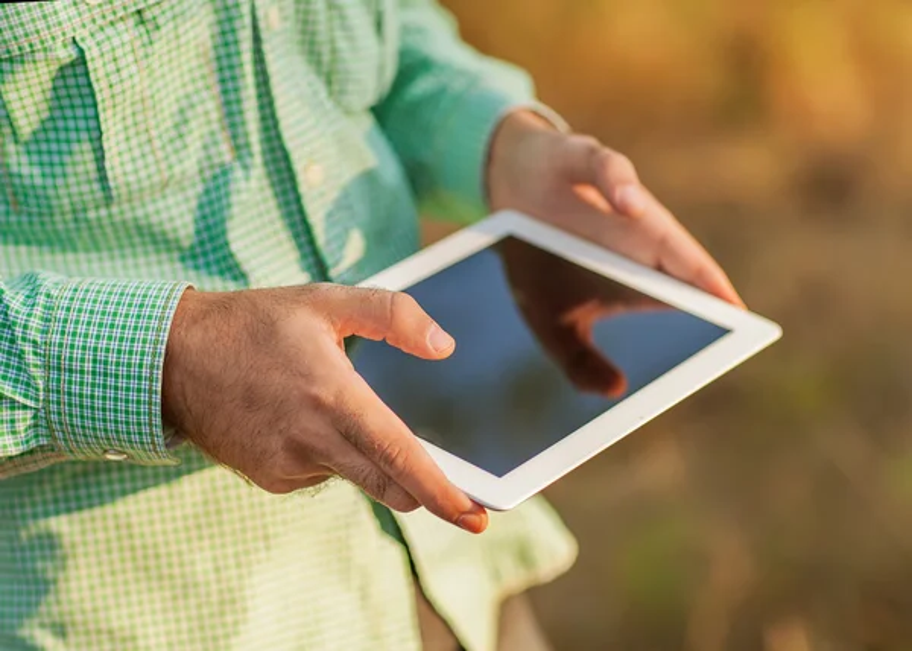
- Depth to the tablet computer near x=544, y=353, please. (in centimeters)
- Maybe 101.2 centimeters.
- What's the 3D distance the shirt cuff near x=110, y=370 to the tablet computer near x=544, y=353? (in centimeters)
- Best guess: 23.6 centimeters.
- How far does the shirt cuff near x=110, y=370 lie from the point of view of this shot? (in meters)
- I'd estimate 0.908 meters.
